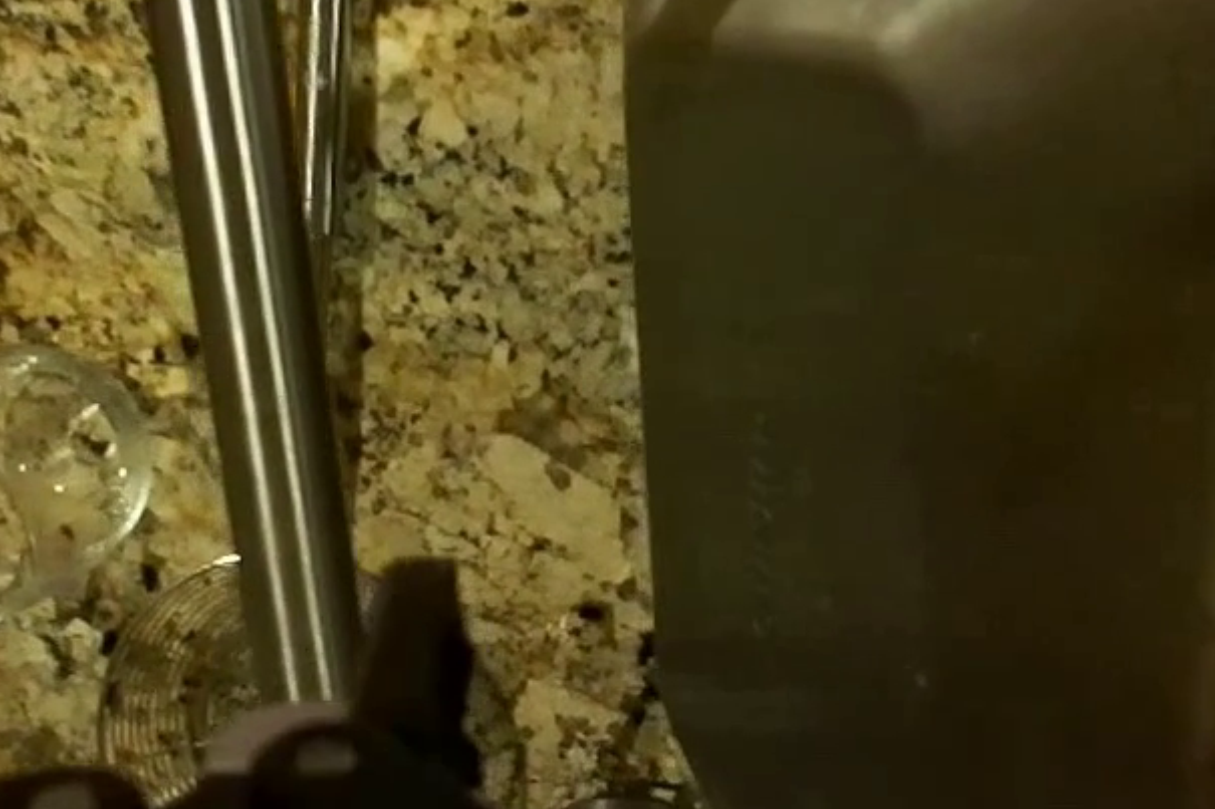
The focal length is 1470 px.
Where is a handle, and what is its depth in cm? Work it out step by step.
Position in the image: (239, 251)
Endpoints: (184, 239), (303, 222)
Size in pixels = √((303 − 184)² + (239 − 222)²) = 120 px
True size ≈ 1.8 cm
Depth = focal length × true size / size in pixels = 1470 × 1.8 / 120 = 22.1 cm
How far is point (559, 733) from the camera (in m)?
0.59
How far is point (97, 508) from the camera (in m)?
0.57
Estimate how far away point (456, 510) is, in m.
0.56
